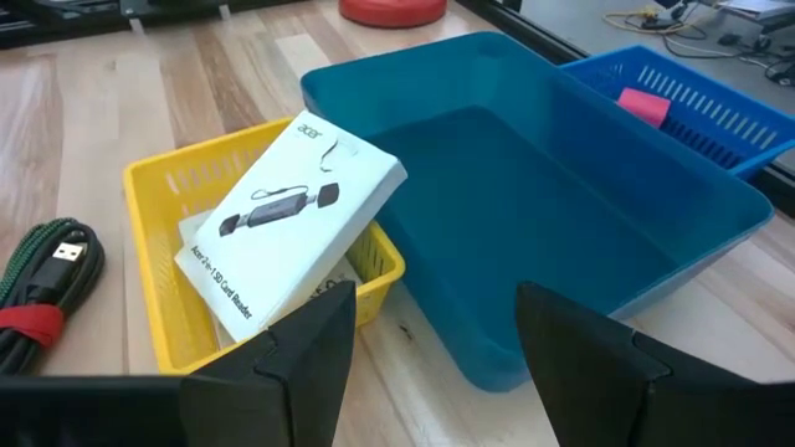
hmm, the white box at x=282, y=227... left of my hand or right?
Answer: left
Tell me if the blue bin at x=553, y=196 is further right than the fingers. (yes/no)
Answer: Yes
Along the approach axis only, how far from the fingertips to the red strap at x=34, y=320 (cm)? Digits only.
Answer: 9
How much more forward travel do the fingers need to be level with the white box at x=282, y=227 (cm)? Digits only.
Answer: 10
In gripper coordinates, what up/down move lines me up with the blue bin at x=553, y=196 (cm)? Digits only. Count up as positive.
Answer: -3
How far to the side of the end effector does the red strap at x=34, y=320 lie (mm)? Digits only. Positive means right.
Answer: -206
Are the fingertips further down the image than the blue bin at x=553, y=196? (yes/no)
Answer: Yes
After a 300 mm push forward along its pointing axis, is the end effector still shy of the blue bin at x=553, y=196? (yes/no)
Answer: No
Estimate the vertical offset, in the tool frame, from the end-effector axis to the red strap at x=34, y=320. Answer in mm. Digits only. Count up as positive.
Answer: -66
